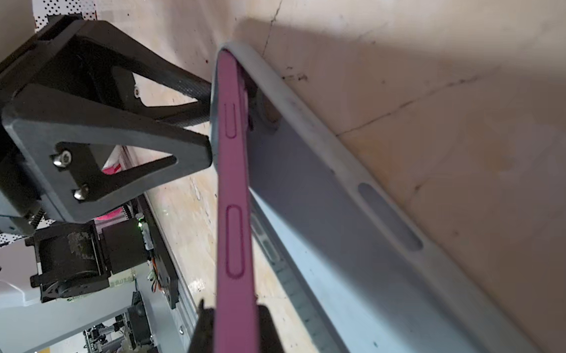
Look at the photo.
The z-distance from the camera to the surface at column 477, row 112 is 2.9 in.
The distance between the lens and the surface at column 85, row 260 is 15.1 in.
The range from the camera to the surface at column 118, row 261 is 16.6 in.
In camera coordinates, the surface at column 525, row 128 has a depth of 2.7 in.
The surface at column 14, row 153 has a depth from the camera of 5.1 in.
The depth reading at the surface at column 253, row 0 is 5.0 in.
